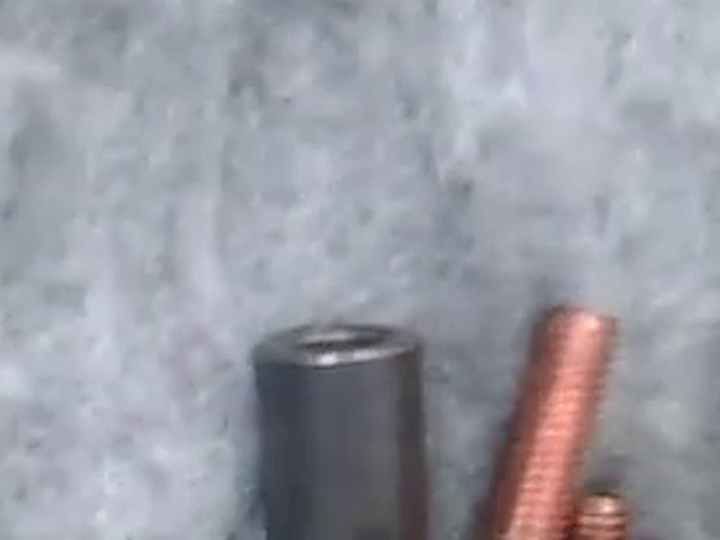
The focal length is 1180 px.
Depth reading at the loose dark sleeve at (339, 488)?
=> About 0.123 m.
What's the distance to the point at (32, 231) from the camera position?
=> About 0.123 m.
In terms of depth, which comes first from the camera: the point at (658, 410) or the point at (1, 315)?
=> The point at (1, 315).
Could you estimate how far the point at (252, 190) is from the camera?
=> About 0.132 m.
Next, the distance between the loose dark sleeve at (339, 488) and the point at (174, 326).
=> About 0.026 m.
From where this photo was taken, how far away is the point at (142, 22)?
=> About 0.127 m.
